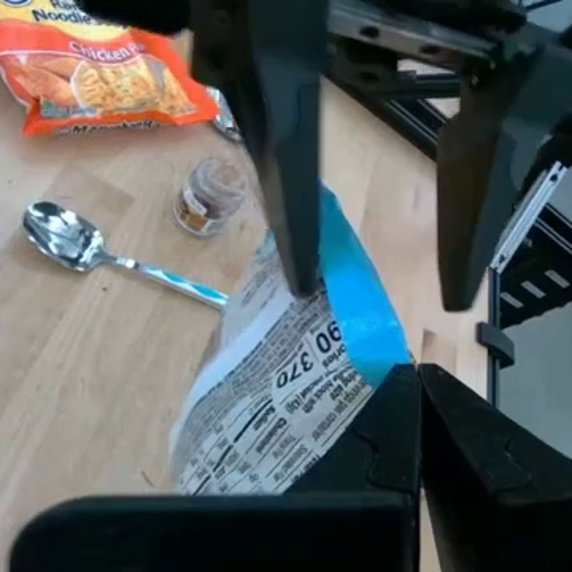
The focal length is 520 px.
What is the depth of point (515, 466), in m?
0.064
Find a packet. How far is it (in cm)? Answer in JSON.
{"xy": [92, 72], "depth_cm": 35.0}
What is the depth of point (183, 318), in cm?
35.7
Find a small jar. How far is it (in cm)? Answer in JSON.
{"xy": [212, 193], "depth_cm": 35.5}
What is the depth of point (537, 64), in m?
0.139
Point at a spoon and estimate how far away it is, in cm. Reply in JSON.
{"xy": [67, 239], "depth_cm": 31.2}
